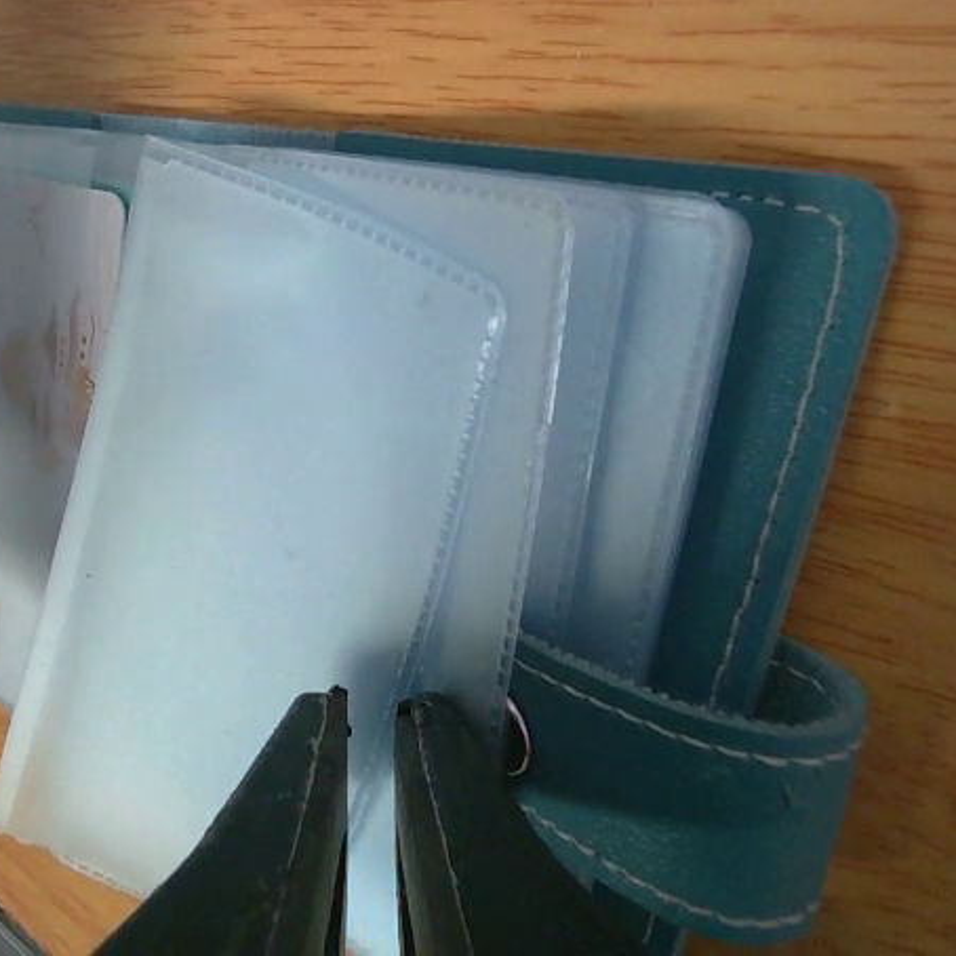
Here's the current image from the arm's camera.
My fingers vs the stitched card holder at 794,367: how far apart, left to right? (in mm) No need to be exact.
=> That's 36 millimeters to the right.
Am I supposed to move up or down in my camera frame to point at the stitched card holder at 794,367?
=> Up, in its own frame.
